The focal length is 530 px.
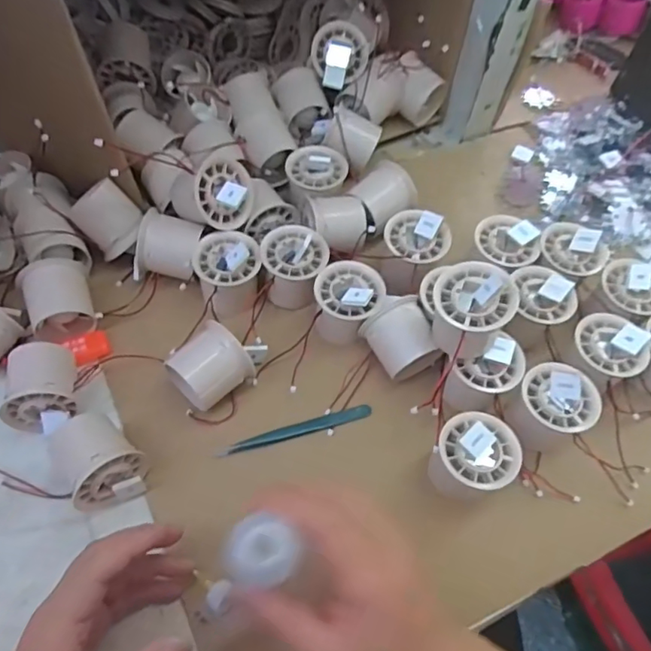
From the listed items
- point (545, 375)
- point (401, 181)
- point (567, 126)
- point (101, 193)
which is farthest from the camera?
point (567, 126)

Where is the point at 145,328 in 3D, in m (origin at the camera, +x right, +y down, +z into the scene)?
(-0.163, 0.005, 0.473)

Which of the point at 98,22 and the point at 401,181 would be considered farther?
the point at 98,22

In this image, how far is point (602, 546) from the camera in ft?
1.280

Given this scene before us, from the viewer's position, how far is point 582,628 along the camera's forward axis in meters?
1.016

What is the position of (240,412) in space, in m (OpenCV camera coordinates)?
(-0.069, 0.071, 0.419)

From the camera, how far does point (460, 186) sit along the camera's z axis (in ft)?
1.941

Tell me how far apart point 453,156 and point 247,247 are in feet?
0.960

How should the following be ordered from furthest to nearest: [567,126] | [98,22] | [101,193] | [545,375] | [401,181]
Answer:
[567,126] > [98,22] > [401,181] > [101,193] > [545,375]

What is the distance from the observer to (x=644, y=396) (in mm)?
451

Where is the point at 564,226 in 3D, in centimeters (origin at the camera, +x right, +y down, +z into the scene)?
(20.7, -8.3, 49.2)

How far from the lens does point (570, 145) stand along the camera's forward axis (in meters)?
0.612

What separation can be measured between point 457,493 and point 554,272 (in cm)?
19.9

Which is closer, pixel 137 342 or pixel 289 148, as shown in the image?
pixel 137 342

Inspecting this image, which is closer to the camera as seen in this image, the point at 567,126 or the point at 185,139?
the point at 185,139

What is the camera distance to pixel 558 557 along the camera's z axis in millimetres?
383

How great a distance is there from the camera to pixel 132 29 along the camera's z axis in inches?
21.27

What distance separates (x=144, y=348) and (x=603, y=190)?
0.491 m

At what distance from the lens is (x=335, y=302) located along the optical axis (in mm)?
433

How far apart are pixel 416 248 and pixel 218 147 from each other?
8.29 inches

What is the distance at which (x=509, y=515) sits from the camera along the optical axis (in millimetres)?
394

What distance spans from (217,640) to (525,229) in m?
0.404
